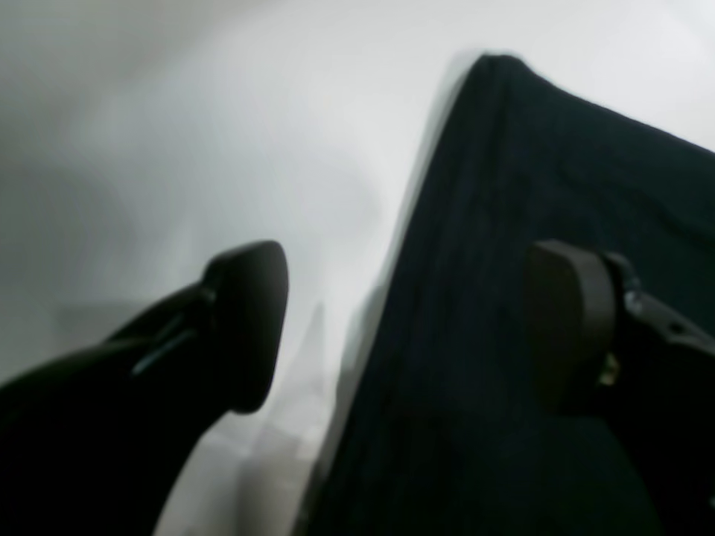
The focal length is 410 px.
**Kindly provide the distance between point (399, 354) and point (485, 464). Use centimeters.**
roughly 5.5 centimeters

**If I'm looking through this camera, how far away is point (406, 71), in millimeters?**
roughly 180 millimeters

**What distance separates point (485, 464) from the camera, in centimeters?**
roughly 15.4 centimeters

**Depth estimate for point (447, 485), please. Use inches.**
roughly 6.1 inches

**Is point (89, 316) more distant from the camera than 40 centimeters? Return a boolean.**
false

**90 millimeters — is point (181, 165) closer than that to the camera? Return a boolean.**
false

